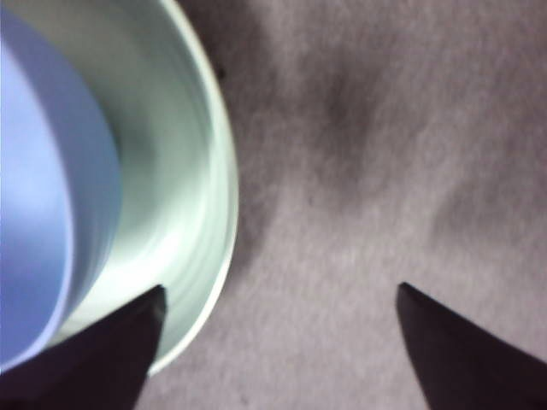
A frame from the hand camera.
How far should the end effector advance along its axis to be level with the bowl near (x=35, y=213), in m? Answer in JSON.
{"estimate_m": 0.057}
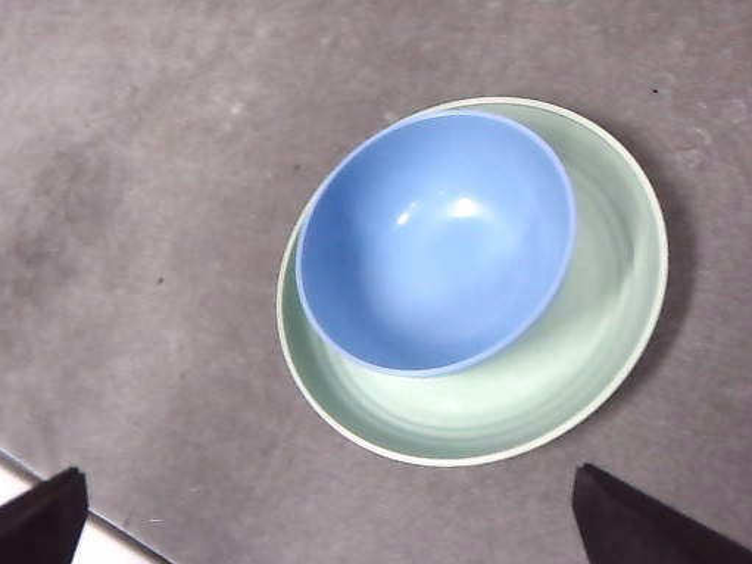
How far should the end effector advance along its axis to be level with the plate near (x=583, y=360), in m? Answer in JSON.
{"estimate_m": 0.184}
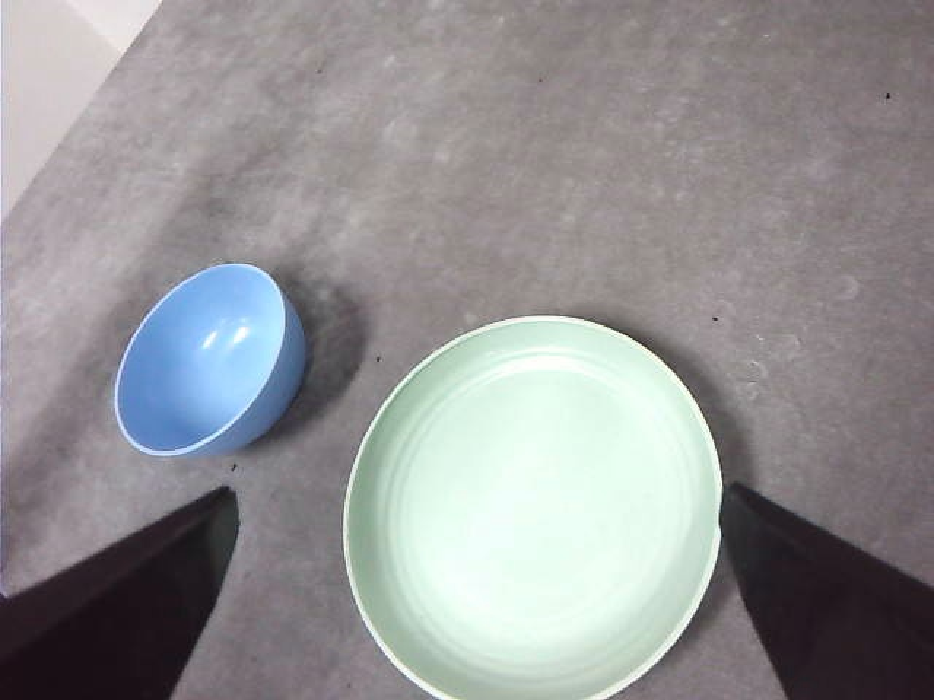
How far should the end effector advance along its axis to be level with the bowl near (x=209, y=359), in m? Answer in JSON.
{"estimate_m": 0.342}
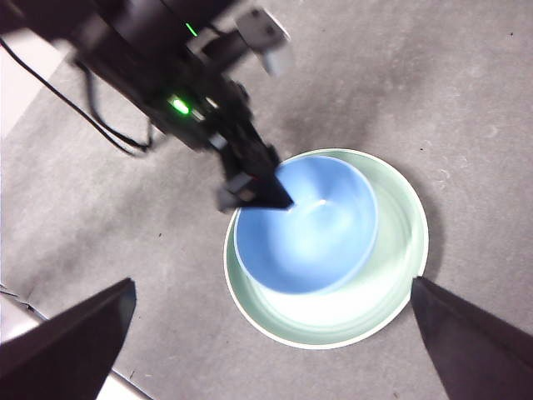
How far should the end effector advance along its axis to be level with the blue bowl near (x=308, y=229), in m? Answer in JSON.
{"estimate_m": 0.247}
